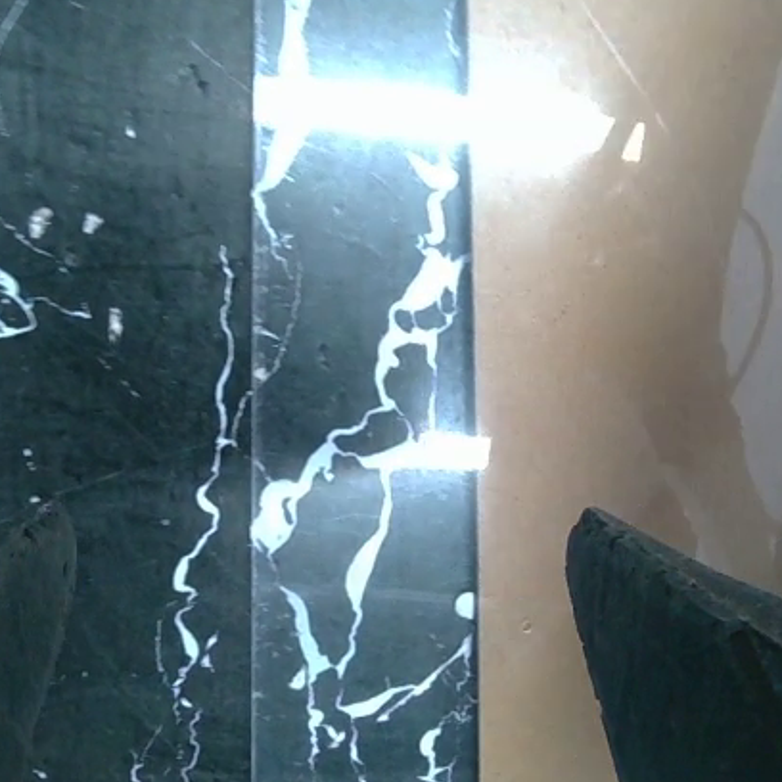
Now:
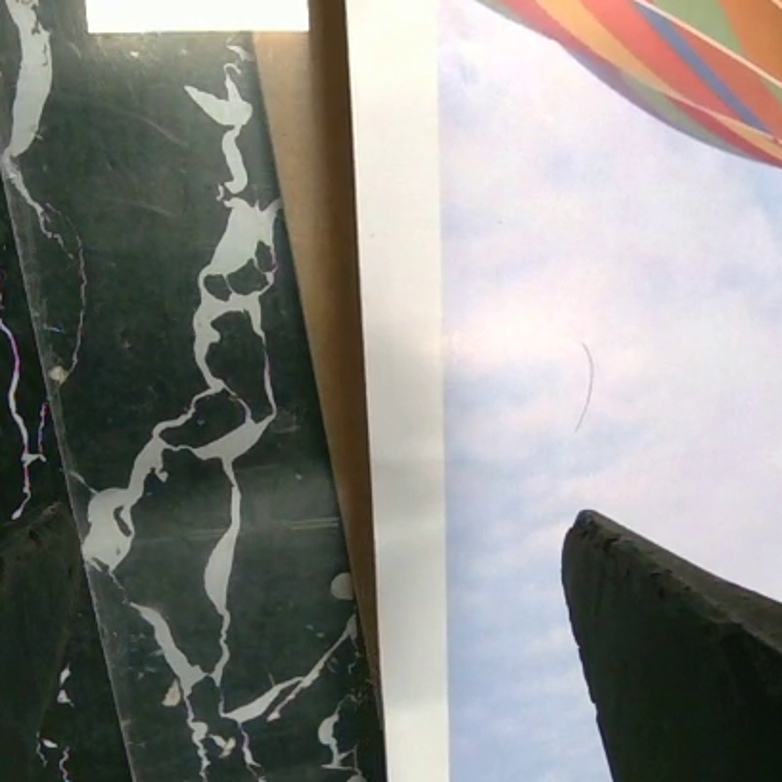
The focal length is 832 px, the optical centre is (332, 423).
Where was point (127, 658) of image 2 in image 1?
[270, 634]
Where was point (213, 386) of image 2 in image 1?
[385, 404]
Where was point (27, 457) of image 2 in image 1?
[221, 440]
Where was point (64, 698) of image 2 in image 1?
[206, 663]
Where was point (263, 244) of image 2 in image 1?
[448, 290]
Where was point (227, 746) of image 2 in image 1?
[337, 738]
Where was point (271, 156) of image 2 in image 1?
[468, 217]
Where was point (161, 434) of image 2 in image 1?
[335, 439]
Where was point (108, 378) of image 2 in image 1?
[300, 384]
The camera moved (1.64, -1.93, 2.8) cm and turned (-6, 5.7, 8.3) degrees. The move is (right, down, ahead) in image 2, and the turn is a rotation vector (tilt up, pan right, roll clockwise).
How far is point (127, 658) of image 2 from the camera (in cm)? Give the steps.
Same point in image 1: (270, 634)
Lens distortion: small
Without the rotation = (270, 634) rotated by (6, -5.7, -8.3) degrees = (213, 558)
Shift in y = 558 - 658 = -100 px
Pixels from centre = 558 - 423 = 135 px
Depth = (focal length × move down - pixels from centre × move ahead) / shift = (832 × (-1.93) - 135 × 2.8) / (-100) = (-1605.76 - 378) / (-100) = -1983.76 / (-100) = 19.8 cm
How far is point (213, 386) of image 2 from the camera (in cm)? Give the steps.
Same point in image 1: (385, 404)
Lens distortion: small
Without the rotation = (385, 404) rotated by (6, -5.7, -8.3) degrees = (293, 315)
Shift in x = 293 - 213 = 80 px
Pixels from centre = 293 - 332 = -39 px
Depth = (focal length × move right - pixels from centre × move ahead) / shift = (832 × 1.64 - (-39) × 2.8) / 80 = (1364.48 - (-109.2)) / 80 = 1473.68 / 80 = 18.4 cm
